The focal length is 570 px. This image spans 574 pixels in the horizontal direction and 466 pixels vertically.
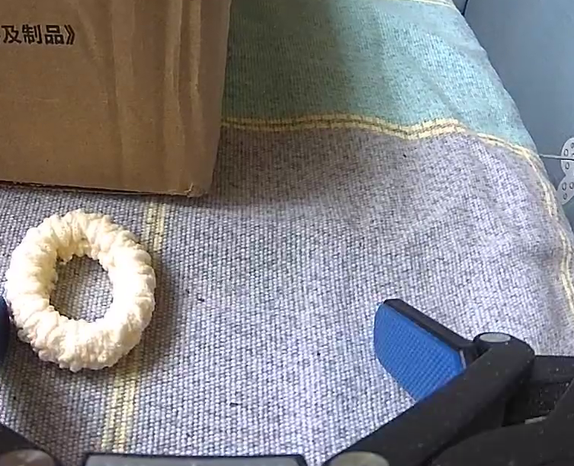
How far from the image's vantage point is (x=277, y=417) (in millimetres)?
140

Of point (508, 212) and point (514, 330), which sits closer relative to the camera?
point (514, 330)

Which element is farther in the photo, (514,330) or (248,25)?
(248,25)

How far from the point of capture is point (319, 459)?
13.5 centimetres

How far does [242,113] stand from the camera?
21.0 centimetres

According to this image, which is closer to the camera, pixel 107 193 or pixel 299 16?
pixel 107 193

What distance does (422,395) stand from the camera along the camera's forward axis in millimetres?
114

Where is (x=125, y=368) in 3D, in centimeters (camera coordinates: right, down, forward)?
(-4.1, 3.6, 14.2)

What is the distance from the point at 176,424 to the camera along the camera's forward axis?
0.444 ft

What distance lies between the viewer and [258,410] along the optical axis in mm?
141

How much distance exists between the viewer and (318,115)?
8.32 inches

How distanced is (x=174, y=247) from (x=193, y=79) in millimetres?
54

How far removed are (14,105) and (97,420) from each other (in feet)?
0.28

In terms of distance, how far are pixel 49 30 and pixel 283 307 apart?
97 millimetres

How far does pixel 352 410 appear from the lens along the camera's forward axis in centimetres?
14.4

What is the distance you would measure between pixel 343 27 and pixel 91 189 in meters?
0.15

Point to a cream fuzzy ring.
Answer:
(80, 287)

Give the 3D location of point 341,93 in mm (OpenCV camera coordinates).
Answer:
(22, -55, 221)
